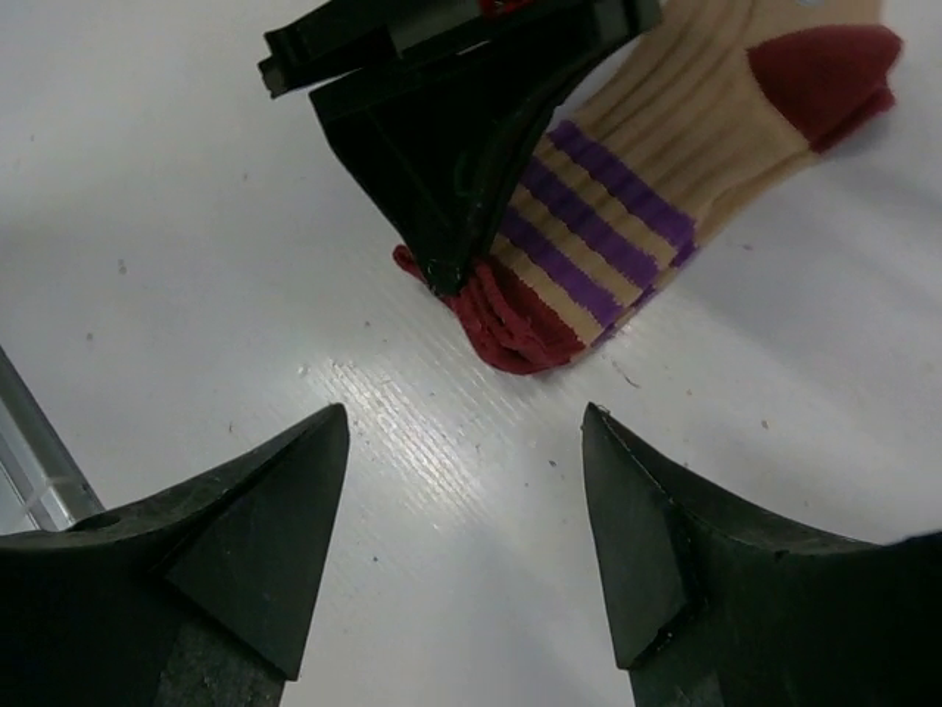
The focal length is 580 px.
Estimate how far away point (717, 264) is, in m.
0.22
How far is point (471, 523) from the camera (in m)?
0.23
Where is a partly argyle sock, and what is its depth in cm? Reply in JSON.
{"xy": [724, 103], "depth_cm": 21.9}
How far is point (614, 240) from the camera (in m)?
0.22
